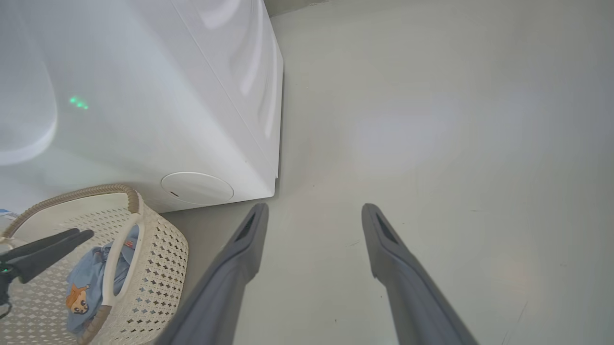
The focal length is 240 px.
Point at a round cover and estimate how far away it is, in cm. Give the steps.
Pixel: (196, 188)
Edge pixels: (162, 179), (231, 197)
Size in the image = sqrt((231 - 162)^2 + (197 - 179)^2) = 71 px
True size: about 10.5 cm
Distance from the camera = focal length * true size / size in the image = 240 * 10.5 / 71 = 35.5 cm
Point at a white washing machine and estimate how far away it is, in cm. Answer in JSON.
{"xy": [144, 96], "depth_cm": 22.0}
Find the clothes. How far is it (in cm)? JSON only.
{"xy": [87, 282], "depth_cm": 32.8}
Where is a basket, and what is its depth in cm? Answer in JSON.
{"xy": [158, 249], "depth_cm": 33.3}
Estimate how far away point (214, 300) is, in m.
0.062
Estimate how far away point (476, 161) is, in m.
0.369
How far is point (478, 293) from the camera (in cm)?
28.0
